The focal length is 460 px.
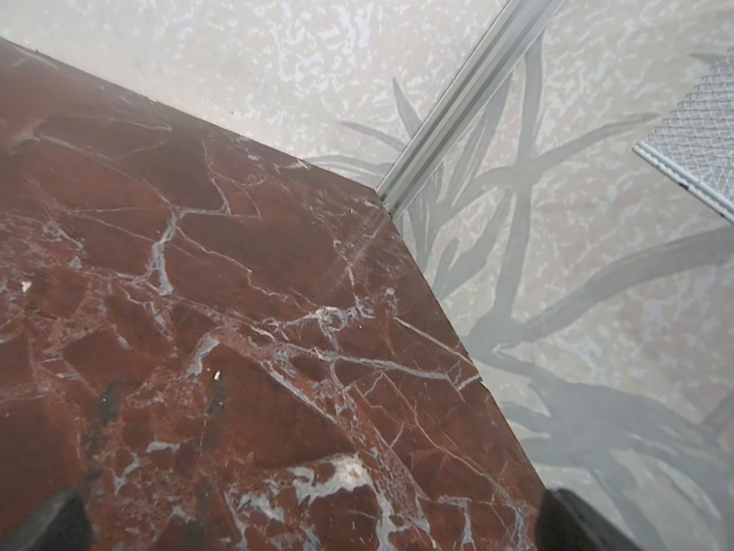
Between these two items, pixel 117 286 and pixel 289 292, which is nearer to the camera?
pixel 117 286

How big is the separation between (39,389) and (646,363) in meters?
0.408

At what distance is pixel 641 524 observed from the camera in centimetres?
37.3

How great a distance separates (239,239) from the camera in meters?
0.332

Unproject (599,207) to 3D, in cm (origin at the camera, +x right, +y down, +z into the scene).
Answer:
(20.2, -5.8, 43.6)

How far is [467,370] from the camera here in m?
0.403

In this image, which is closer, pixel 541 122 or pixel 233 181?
pixel 233 181

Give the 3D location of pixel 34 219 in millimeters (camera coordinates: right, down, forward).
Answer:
(-183, -28, 230)

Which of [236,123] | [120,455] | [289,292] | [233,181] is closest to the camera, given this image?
[120,455]

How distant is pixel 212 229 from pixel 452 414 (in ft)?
0.703

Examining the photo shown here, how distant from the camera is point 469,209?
0.541m

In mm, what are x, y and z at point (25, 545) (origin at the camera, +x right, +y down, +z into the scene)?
(-57, 42, 72)

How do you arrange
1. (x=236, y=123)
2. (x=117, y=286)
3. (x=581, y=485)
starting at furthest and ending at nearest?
1. (x=236, y=123)
2. (x=581, y=485)
3. (x=117, y=286)

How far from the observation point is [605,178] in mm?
436

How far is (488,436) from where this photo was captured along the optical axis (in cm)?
35.8

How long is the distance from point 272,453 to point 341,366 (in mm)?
86

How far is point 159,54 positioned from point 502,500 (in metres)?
0.446

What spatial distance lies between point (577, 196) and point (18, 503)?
18.02 inches

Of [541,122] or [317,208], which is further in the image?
[541,122]

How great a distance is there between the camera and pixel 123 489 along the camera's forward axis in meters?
0.176

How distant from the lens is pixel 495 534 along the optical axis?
294mm

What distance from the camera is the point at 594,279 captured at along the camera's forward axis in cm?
42.9

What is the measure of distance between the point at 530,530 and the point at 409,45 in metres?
0.433
